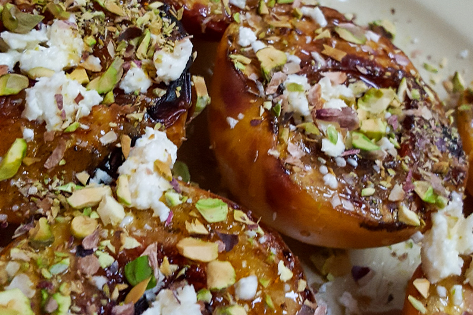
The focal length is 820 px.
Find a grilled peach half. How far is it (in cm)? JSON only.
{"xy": [329, 129], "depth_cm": 21.2}
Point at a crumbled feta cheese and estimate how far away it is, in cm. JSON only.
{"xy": [146, 172], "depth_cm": 19.1}
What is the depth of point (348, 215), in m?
0.209
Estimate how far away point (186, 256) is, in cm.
18.9
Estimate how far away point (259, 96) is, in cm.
21.2
